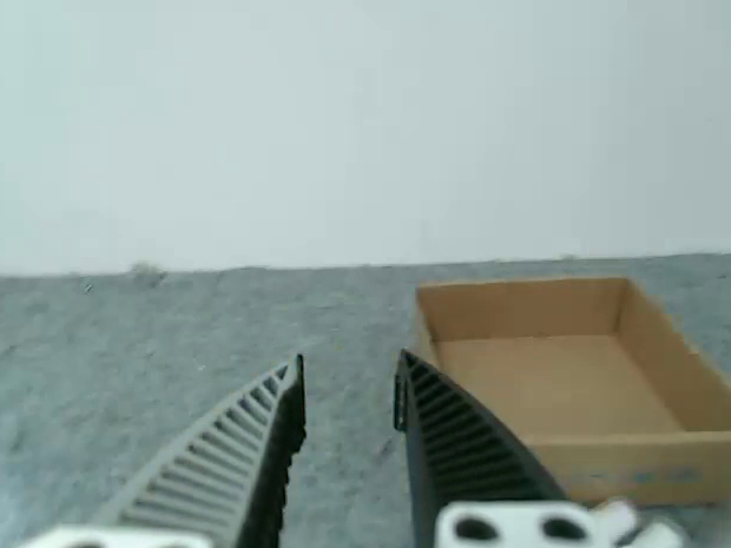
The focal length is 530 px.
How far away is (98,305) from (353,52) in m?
0.301

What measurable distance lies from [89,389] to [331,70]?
0.977 feet

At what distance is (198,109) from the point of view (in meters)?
0.436

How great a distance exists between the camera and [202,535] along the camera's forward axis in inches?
2.91

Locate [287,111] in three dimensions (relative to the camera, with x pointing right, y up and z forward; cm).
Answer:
(-6.5, 13.4, 43.9)

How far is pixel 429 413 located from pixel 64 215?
18.75 inches

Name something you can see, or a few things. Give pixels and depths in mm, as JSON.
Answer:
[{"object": "white wall", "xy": [340, 111], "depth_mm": 440}]

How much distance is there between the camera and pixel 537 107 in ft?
1.452

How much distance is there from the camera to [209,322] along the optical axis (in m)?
0.435

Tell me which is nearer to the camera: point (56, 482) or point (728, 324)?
point (56, 482)

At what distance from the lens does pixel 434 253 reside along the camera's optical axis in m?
0.510

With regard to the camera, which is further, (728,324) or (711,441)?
(728,324)

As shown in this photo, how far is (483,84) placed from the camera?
0.432 m

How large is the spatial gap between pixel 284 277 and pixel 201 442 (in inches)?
15.87

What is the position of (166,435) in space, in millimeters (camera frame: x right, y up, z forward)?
(-124, -101, 331)

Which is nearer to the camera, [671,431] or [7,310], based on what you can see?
[671,431]

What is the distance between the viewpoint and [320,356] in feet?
1.297

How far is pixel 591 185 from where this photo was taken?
0.478 meters
